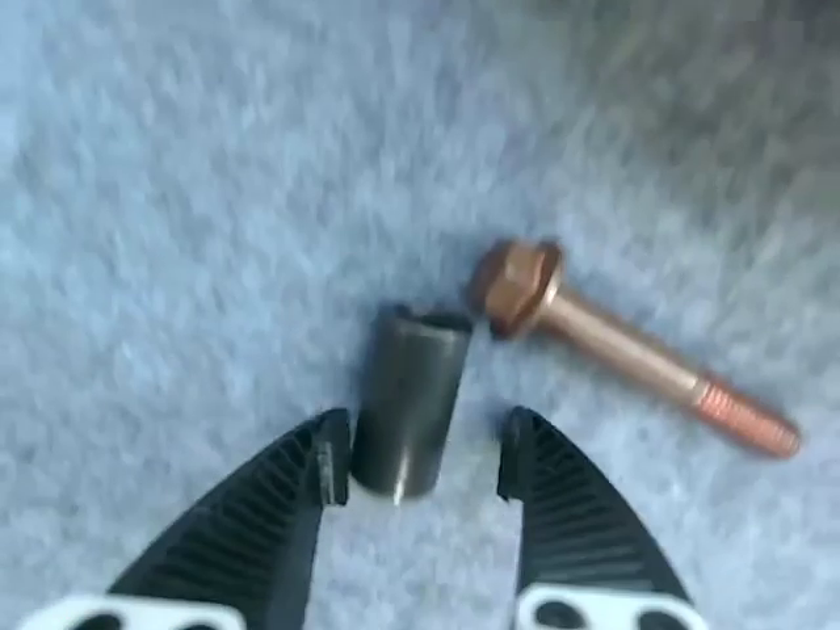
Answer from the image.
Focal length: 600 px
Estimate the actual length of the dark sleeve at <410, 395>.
around 36 millimeters
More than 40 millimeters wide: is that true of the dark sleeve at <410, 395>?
nope
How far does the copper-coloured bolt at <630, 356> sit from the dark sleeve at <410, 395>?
around 43 millimeters
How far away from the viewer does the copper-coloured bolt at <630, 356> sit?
around 116 millimeters
